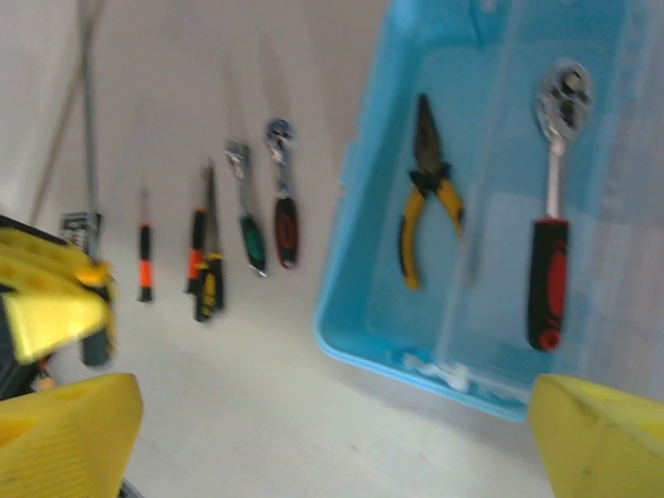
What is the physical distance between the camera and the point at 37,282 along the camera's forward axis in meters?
0.182

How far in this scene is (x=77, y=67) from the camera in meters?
0.648

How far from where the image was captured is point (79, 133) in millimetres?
616

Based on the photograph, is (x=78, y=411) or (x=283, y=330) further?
(x=283, y=330)

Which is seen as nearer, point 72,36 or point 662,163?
point 662,163

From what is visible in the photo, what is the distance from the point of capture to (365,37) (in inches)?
15.11

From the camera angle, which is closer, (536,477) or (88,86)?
(536,477)

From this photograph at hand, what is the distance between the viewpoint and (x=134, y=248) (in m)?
0.509

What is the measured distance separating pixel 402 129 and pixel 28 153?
62.6 cm

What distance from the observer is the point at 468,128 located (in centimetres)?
32.0

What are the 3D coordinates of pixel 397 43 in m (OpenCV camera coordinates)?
(0.051, -0.156, 0.307)

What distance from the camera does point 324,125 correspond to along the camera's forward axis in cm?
39.2

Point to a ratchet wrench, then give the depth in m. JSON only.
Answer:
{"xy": [547, 270], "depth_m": 0.201}

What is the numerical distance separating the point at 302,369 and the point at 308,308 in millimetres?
55

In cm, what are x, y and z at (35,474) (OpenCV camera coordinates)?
(-4.6, 3.6, 6.4)

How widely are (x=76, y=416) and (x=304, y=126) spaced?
36.6cm

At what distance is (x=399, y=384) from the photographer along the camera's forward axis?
1.052 feet

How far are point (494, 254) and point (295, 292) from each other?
0.584 feet
